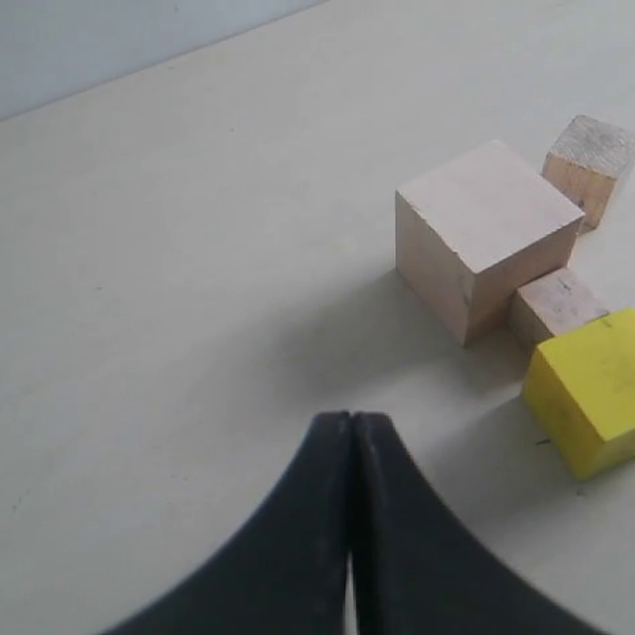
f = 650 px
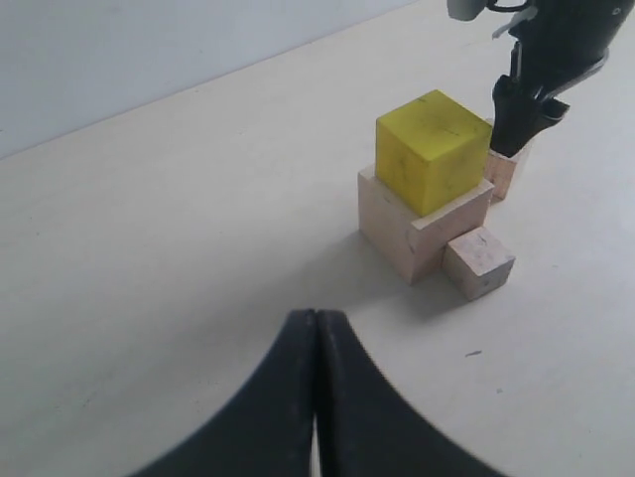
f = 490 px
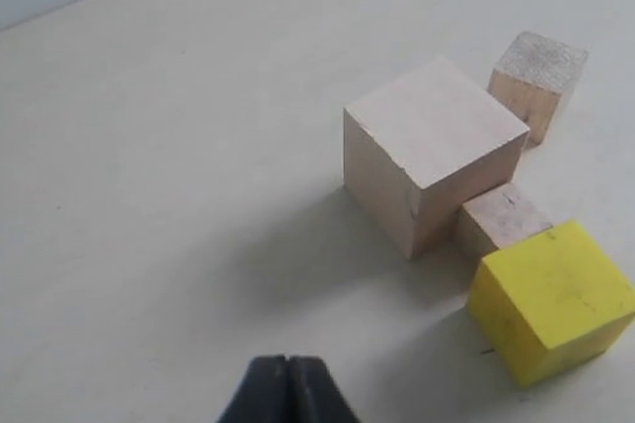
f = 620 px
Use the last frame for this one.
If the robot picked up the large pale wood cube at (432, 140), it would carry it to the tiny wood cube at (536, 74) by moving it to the right in the frame.
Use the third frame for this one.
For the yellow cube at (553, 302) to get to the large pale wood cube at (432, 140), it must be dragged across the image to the left.
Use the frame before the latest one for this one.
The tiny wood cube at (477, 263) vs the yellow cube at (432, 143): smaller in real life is the tiny wood cube.
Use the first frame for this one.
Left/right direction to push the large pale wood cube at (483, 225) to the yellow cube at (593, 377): right.
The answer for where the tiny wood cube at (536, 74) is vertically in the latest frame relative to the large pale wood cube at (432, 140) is up.
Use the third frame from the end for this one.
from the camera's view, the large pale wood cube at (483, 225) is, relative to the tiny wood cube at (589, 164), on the left.
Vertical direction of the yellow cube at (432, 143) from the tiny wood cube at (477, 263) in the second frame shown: up
